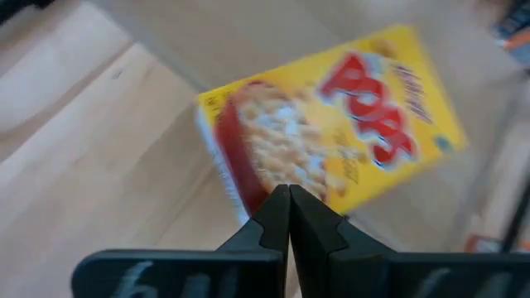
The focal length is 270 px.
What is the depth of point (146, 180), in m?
0.272
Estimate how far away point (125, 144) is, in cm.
27.2
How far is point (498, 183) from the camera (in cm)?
39.3
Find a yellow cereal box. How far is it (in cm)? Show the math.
Position in the image: (337, 122)
Edge pixels: (305, 57), (359, 205)
Apparent size = √((359 − 305)² + (205 − 57)²) = 158 px
Physical size ≈ 7.3 cm
Depth = focal length × physical size ÷ apparent size = 270 × 7.3 ÷ 158 = 12.5 cm
